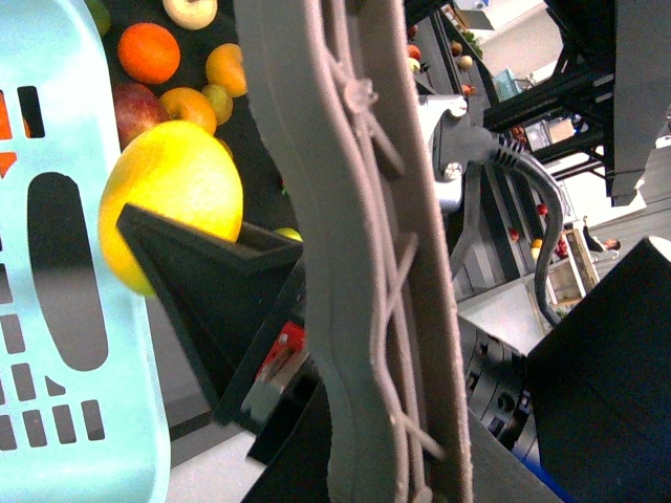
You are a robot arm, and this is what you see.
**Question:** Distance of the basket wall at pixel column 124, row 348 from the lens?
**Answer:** Its depth is about 22.3 cm.

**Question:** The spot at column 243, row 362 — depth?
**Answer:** Depth: 12.9 cm.

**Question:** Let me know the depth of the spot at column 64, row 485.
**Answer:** I'd say 22.7 cm.

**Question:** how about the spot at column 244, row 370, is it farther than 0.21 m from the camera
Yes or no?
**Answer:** No.

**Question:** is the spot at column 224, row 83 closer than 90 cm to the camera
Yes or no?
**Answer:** Yes.

